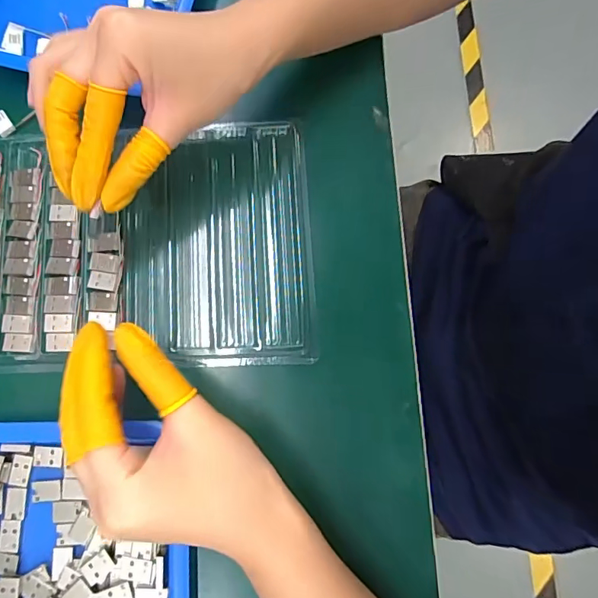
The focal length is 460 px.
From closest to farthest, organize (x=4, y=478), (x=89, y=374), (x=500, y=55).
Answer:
(x=89, y=374) < (x=4, y=478) < (x=500, y=55)

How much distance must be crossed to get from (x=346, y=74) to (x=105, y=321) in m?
0.236

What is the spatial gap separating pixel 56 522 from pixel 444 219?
0.423 meters

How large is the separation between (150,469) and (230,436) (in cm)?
4.2

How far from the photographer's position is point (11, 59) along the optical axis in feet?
0.889

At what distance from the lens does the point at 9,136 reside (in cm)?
28.6

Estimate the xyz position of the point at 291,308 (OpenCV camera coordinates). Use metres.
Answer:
(-0.008, 0.005, 0.300)

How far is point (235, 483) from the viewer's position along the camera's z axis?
0.209m

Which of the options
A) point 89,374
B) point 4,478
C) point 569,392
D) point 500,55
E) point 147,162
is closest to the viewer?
point 89,374

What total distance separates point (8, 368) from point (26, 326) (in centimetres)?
2.9

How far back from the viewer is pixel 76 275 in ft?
0.903

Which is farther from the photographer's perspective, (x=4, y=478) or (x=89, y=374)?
(x=4, y=478)

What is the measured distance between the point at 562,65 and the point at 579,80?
66 mm

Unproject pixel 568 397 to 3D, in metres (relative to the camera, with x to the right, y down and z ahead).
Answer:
(0.157, 0.057, 0.312)

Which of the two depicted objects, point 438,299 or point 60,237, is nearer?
point 60,237

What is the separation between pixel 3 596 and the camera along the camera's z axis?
24.3 cm

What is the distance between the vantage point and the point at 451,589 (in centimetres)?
114.0

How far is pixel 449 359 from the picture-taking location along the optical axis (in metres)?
0.447

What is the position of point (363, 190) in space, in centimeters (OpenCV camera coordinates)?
(4.0, -7.5, 32.0)

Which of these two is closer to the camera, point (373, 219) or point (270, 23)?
point (270, 23)

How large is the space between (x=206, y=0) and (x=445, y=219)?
0.305 metres

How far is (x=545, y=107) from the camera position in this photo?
1420mm

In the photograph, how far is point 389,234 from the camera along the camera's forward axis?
312 millimetres
